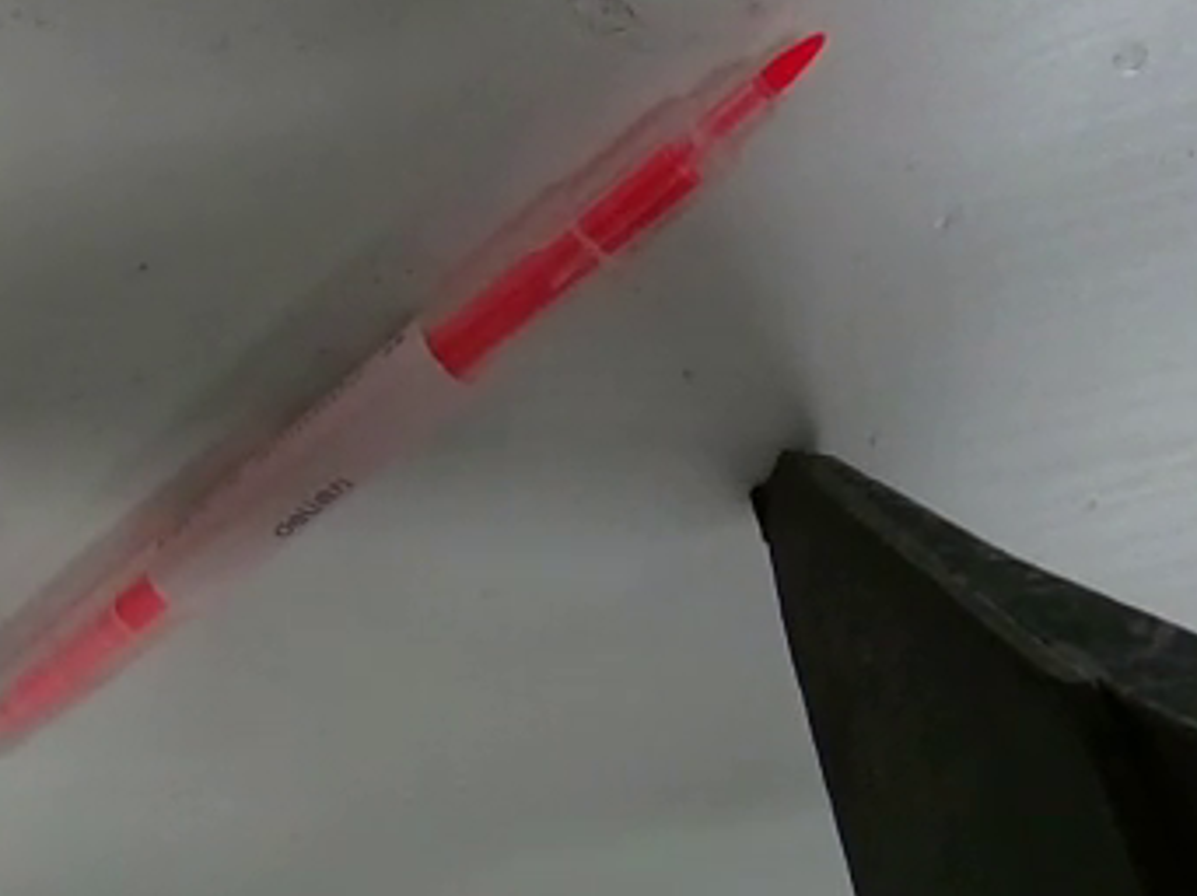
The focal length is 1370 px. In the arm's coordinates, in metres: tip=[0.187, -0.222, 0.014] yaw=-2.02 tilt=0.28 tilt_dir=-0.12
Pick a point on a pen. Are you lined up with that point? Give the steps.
Pen: at (299, 477)
Where the gripper would land: (360, 466)
Offset right in the image ≈ -0.008 m
Offset up in the image ≈ -0.003 m
Image right, in the arm's axes = (cos(yaw), sin(yaw)) = (cos(-2.02), sin(-2.02)) = (-0.434, -0.901)
Image up, in the arm's axes = (-sin(yaw), cos(yaw)) = (0.901, -0.434)
Move = offset right · image right + offset up · image up = -0.008 · (-0.434, -0.901) + (-0.003) · (0.901, -0.434) = (0.001, 0.009) m
New position = tip + move = (0.187, -0.222) + (0.001, 0.009) = (0.188, -0.213) m
Distance to move = √(0.001² + 0.009²) = 0.009 m
Lined up (within 0.02 m)? 0.009 < 0.02, so yes
